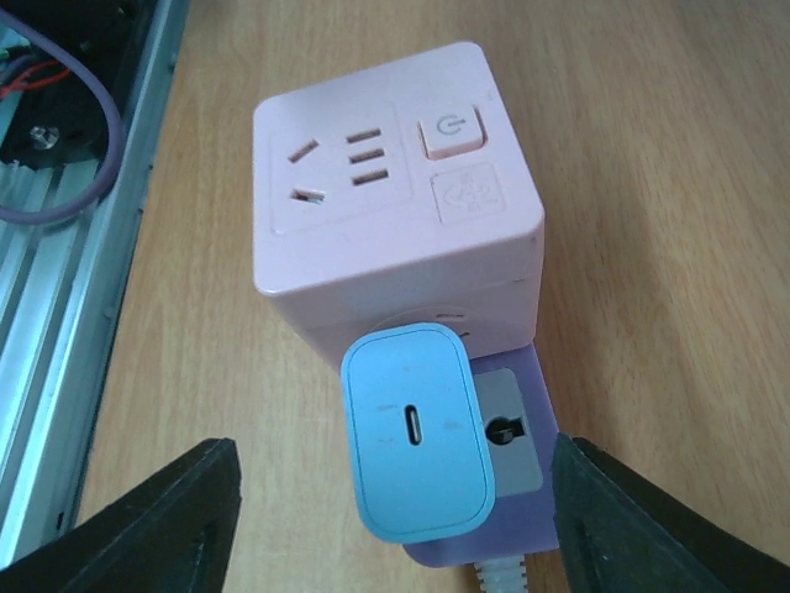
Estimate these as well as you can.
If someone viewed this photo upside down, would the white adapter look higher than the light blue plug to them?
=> no
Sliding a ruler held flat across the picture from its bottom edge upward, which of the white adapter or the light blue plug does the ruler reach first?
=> the light blue plug
